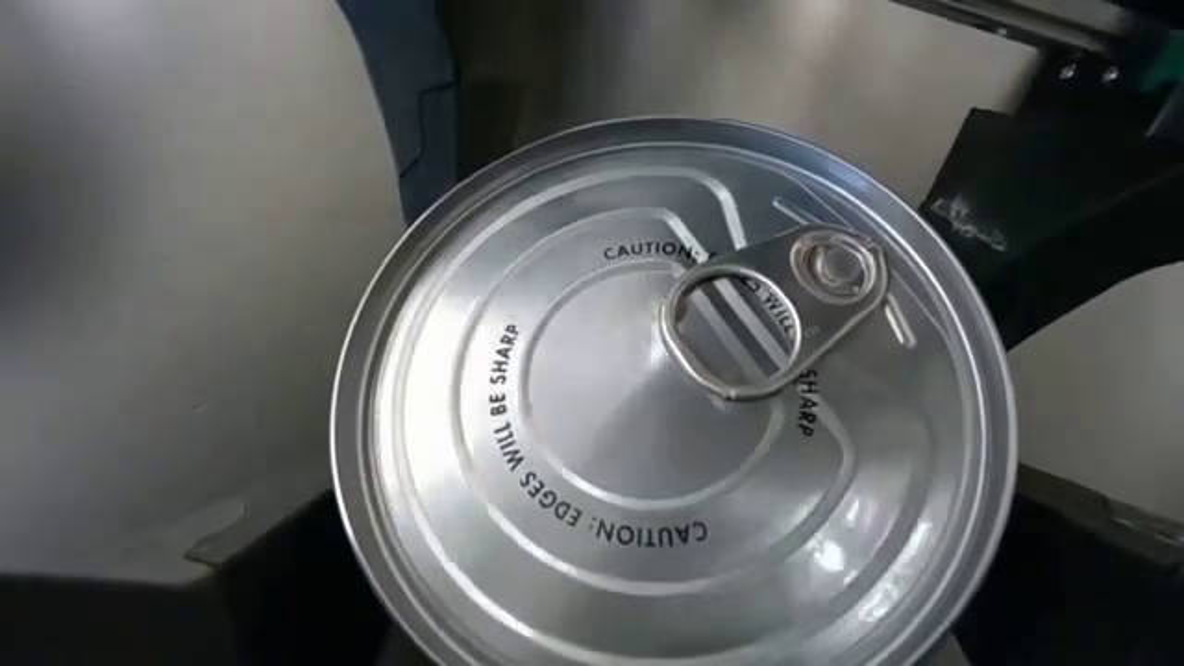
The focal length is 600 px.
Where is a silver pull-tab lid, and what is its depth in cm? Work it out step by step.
Position in the image: (820, 267)
Edges: (672, 355), (887, 269)
Size in pixels = sqrt((887 - 672)^2 + (355 - 269)^2) = 232 px
True size: about 3.2 cm
Depth = focal length * true size / size in pixels = 600 * 3.2 / 232 = 8.3 cm
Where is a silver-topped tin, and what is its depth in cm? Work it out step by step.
Position in the image: (605, 517)
Edges: (337, 391), (1011, 391)
Size in pixels = 1011 - 337 = 674 px
True size: about 8.8 cm
Depth = focal length * true size / size in pixels = 600 * 8.8 / 674 = 7.8 cm
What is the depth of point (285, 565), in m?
0.067
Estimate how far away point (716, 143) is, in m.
0.091
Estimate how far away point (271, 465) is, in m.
0.128
